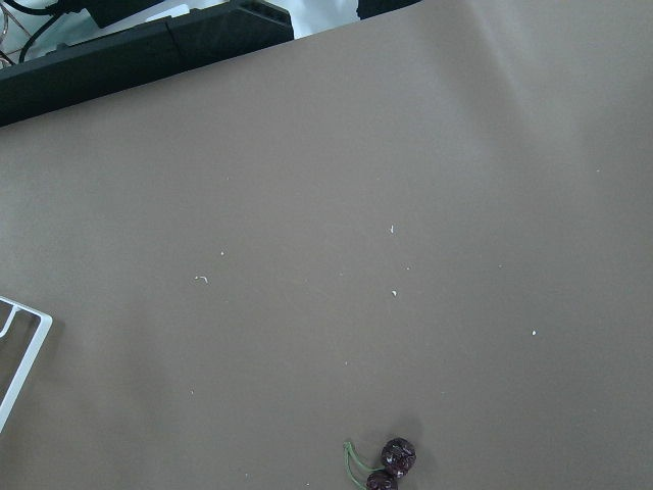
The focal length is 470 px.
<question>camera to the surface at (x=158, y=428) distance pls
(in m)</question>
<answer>0.372 meters.</answer>
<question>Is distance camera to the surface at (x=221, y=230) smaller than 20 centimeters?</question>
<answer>No.</answer>
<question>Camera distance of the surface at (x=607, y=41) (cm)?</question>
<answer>44.5 centimeters.</answer>
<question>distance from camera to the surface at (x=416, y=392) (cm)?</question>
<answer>37.7 centimeters.</answer>
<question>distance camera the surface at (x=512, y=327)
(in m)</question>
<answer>0.387 meters.</answer>
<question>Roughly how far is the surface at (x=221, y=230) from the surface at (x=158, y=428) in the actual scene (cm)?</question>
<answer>16.6 centimeters.</answer>
